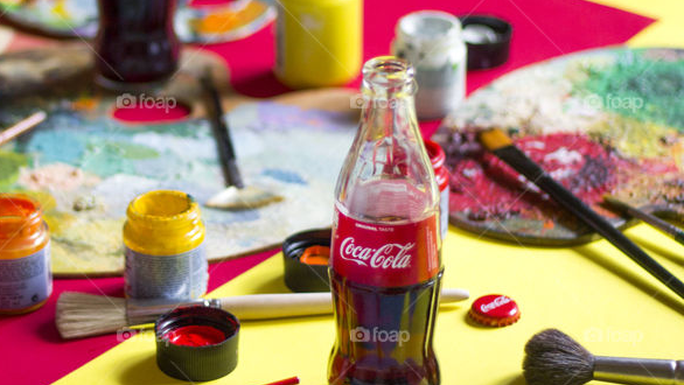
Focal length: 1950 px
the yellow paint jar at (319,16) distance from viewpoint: 130.2 centimeters
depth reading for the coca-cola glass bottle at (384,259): 95.3 centimeters
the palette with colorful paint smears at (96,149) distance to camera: 122.7 centimeters
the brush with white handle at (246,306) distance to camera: 105.2 centimeters
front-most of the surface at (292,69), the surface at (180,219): the surface at (180,219)
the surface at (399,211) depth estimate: 97.3 centimeters
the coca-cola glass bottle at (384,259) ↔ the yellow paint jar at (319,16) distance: 37.6 centimeters
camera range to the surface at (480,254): 110.1 centimeters
